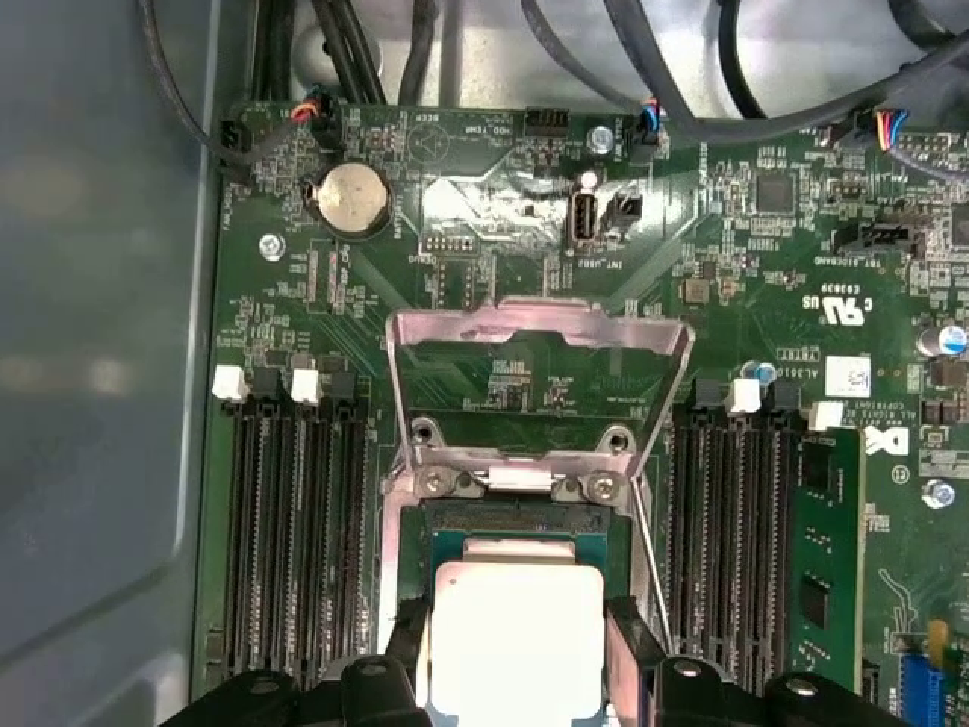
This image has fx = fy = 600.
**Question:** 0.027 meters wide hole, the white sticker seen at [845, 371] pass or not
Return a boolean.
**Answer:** True

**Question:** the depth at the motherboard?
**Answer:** 0.162 meters.

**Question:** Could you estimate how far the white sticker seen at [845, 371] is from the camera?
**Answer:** 0.173 meters.

